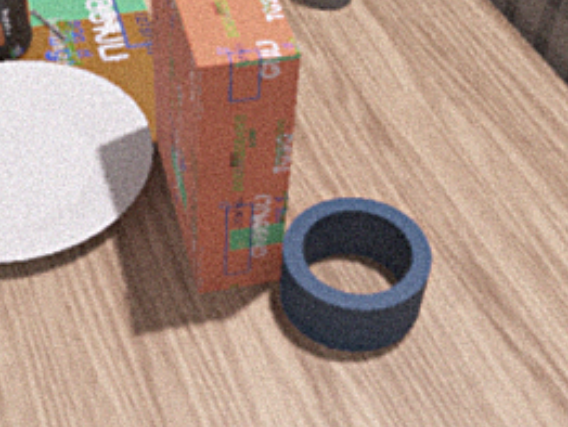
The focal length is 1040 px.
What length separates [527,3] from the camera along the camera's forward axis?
959 millimetres

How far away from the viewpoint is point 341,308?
0.687m

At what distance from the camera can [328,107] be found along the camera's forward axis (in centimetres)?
89.2

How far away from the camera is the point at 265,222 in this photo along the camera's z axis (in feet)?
2.318

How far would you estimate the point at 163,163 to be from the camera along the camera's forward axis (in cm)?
82.8

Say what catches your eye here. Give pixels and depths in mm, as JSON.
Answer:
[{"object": "box", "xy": [222, 94], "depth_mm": 613}]

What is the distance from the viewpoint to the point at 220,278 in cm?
73.8

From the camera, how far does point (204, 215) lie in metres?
0.686
